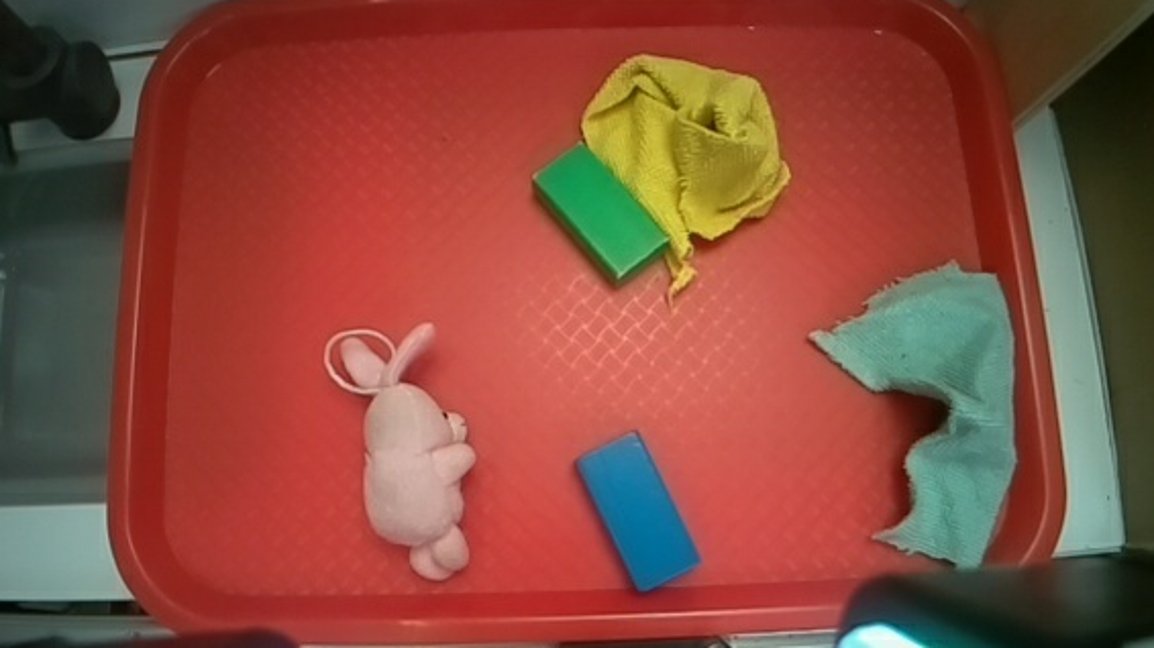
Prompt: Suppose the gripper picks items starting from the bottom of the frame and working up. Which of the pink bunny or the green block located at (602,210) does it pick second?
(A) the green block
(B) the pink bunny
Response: (A)

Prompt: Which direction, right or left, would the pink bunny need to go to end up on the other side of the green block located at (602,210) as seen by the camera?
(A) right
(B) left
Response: (A)

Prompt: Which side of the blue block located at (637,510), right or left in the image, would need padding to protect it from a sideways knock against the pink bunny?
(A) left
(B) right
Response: (A)

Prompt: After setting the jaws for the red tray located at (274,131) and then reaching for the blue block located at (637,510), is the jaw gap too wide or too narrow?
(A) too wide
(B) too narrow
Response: (A)

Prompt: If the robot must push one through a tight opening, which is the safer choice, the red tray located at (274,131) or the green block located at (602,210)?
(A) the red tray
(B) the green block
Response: (B)

